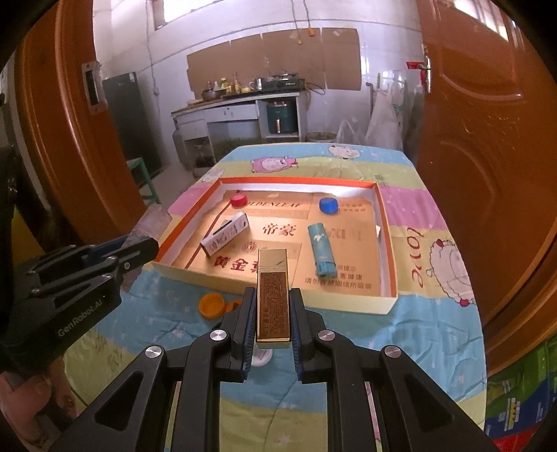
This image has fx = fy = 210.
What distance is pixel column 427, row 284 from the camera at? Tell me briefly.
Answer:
Looks like 210 mm.
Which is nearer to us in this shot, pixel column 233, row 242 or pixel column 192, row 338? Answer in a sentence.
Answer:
It looks like pixel column 192, row 338 is nearer.
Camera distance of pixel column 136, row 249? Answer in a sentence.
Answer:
Pixel column 136, row 249 sits about 139 mm away.
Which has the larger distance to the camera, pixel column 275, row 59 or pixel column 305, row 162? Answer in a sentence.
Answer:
Pixel column 275, row 59 is more distant.
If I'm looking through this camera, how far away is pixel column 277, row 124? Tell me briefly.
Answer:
1611 mm.
